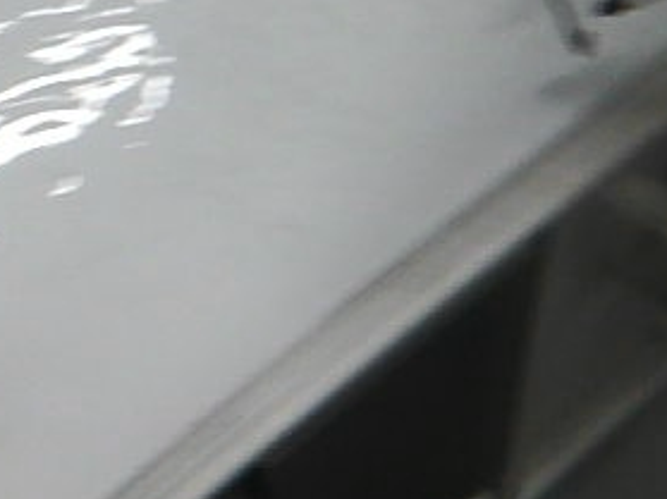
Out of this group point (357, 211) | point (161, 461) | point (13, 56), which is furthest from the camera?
point (357, 211)

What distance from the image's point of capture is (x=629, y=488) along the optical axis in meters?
1.20

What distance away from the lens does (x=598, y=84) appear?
371 millimetres

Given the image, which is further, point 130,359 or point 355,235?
point 355,235

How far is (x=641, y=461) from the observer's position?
3.991 feet

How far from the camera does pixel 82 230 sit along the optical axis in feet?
0.97

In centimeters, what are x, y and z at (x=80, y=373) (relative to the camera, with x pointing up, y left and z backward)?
(-3.2, 6.5, -29.6)

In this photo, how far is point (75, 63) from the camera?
0.29 metres

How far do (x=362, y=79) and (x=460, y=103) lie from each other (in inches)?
1.30

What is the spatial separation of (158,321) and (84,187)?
0.04 metres

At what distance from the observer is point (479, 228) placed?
0.35 metres

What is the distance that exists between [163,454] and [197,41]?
10.9 cm

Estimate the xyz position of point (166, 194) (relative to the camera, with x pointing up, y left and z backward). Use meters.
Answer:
(0.014, 0.044, -0.305)

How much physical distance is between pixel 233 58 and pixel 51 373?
9.5 cm

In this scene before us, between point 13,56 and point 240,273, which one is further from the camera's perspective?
point 240,273

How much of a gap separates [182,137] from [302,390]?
7.7 cm

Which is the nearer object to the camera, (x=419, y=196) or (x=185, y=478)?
(x=185, y=478)

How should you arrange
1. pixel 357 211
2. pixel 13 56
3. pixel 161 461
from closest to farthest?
1. pixel 13 56
2. pixel 161 461
3. pixel 357 211

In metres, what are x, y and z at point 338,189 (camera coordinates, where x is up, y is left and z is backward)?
(0.017, -0.001, -0.330)

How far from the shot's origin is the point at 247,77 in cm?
31.4

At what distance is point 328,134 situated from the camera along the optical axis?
1.075ft

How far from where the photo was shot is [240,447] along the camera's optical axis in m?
0.32

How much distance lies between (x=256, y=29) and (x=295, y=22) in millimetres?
12
